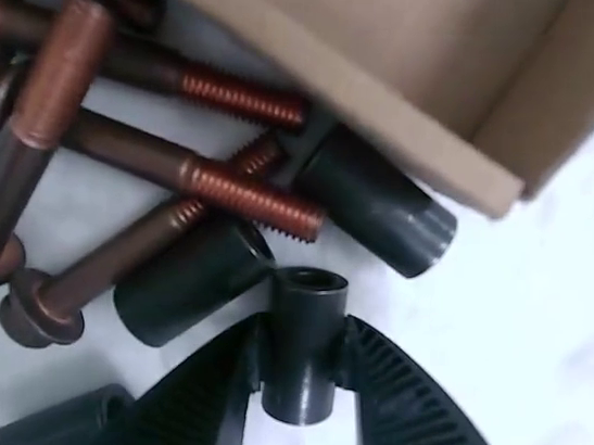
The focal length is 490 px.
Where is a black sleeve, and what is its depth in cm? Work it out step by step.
Pixel: (302, 359)
Opposite edges: (296, 425), (312, 267)
Apparent span = √((312 − 296)² + (425 − 267)²) = 159 px
True span ≈ 3.8 cm
Distance from the camera = focal length × true span ÷ apparent span = 490 × 3.8 ÷ 159 = 11.7 cm
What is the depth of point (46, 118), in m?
0.092
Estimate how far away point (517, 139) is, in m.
0.097
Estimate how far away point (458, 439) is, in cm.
8.5
